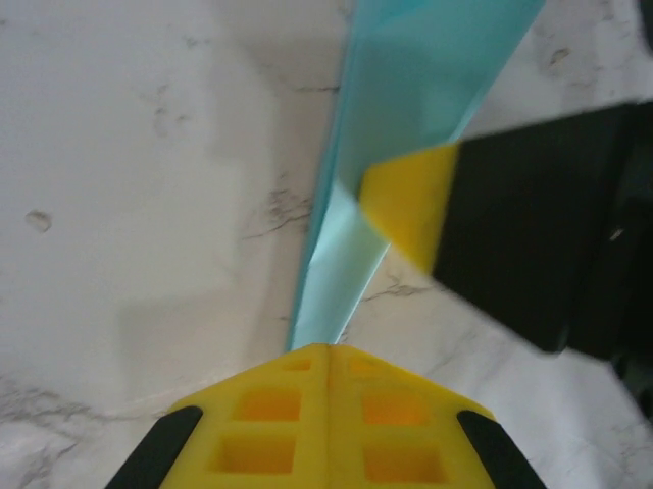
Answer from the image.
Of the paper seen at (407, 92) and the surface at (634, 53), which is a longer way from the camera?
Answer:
The surface at (634, 53).
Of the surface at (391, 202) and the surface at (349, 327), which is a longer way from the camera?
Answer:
The surface at (349, 327).
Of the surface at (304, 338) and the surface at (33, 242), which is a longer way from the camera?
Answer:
The surface at (304, 338).
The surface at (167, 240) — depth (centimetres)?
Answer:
10.5 cm.
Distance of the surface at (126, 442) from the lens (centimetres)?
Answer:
10.8 cm.
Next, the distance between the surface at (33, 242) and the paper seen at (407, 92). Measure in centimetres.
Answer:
11.7 cm.
